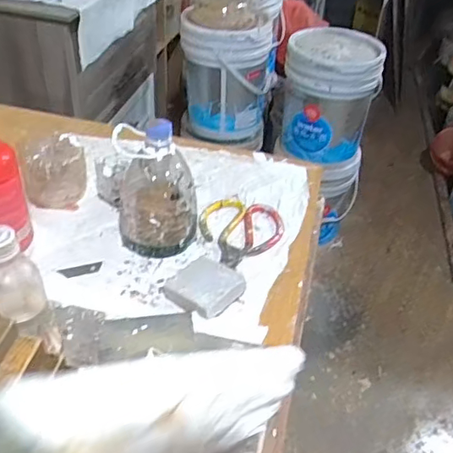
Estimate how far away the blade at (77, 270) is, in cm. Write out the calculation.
Edges: (57, 272), (102, 263)
Actual size ≈ 5.7 cm
Apparent size = sqrt((102 - 57)^2 + (272 - 263)^2) = 46 px
Focal length ≈ 530 px
Depth = focal length * actual size / apparent size = 530 * 5.7 / 46 = 65.7 cm
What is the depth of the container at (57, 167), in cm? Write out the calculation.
Edges: (54, 133), (54, 209)
Actual size ≈ 10.5 cm
Apparent size = 209 - 133 = 76 px
Depth = focal length * actual size / apparent size = 530 * 10.5 / 76 = 73.2 cm
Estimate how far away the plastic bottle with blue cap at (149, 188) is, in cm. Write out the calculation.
Edges: (151, 121), (163, 258)
Actual size ≈ 17.5 cm
Apparent size = sqrt((163 - 151)^2 + (258 - 121)^2) = 138 px
Depth = focal length * actual size / apparent size = 530 * 17.5 / 138 = 67.2 cm
